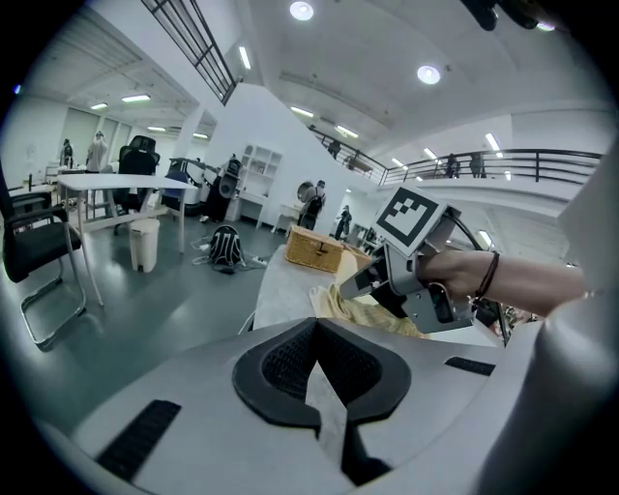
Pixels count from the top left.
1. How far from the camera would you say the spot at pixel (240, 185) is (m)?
3.274
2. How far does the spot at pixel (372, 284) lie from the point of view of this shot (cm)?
17.5
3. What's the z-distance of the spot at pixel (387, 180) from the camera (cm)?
559.4
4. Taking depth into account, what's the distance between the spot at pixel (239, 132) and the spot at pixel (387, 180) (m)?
5.691
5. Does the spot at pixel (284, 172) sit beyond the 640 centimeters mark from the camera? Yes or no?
no
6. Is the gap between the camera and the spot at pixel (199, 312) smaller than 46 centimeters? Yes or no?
no
